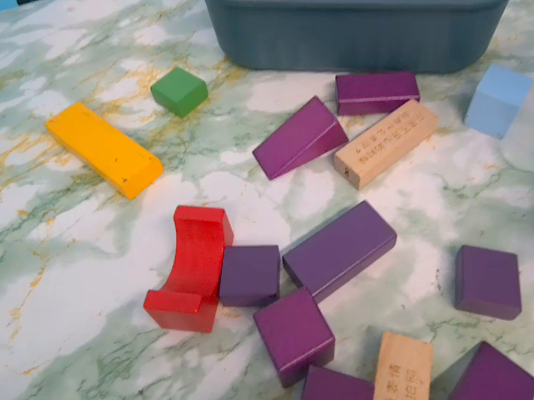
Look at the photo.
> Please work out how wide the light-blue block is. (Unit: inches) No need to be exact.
Approx. 1 in
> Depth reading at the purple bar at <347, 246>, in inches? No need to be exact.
Approx. 9 in
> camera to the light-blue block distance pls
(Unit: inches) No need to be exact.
Approx. 10 in
